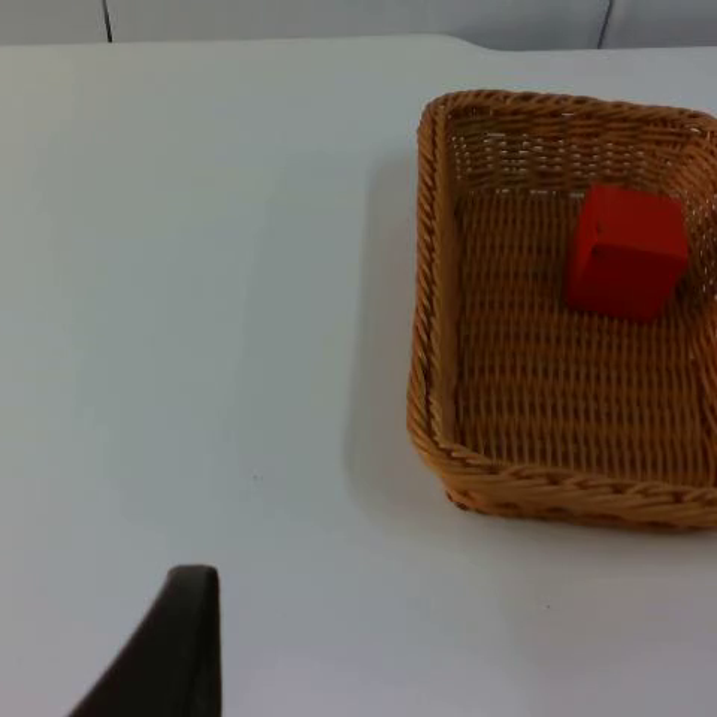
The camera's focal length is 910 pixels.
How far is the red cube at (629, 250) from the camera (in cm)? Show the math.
Physical size ≈ 6.9 cm
Edges: (615, 315), (642, 191)
Size in the image = √((642 - 615)² + (315 - 191)²) = 127 px
Distance = focal length × physical size / size in the image = 910 × 6.9 / 127 = 49.4 cm
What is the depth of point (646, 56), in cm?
72.6
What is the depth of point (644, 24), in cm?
75.2
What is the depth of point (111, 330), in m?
0.544
